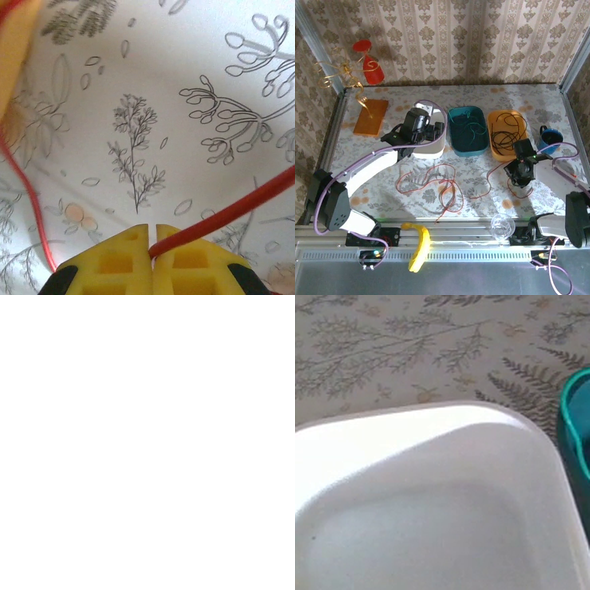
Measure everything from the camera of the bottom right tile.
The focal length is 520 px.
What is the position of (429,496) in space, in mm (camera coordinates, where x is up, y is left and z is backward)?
(-34, 7, -324)

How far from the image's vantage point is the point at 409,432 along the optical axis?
294mm

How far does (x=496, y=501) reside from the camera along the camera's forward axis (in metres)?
0.32

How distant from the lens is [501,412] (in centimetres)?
28.1

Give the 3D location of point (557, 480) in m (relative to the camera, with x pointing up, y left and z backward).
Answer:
(-0.019, -0.057, -0.254)

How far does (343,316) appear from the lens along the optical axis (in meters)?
0.43

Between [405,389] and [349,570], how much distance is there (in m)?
0.14

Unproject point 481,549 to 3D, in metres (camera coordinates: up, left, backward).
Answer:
(-0.062, -0.023, -0.301)

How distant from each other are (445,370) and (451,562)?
15.0cm

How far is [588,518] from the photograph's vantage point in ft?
0.84

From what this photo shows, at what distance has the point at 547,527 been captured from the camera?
27.4cm

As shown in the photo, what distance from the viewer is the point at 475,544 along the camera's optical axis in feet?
1.00

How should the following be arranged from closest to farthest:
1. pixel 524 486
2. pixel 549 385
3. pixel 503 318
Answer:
pixel 524 486 → pixel 549 385 → pixel 503 318

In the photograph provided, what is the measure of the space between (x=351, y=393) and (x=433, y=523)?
0.393ft

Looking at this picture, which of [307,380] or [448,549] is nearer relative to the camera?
[448,549]

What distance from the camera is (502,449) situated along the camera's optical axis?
11.70 inches

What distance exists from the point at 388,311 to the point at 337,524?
0.19m

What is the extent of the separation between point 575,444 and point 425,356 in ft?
0.52

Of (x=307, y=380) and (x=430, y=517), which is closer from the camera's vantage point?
(x=430, y=517)

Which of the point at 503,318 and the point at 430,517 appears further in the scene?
the point at 503,318

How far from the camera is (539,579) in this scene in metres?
0.29

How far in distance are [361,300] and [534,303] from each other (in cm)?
13.6

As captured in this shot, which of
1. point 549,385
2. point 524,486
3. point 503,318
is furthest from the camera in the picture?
point 503,318
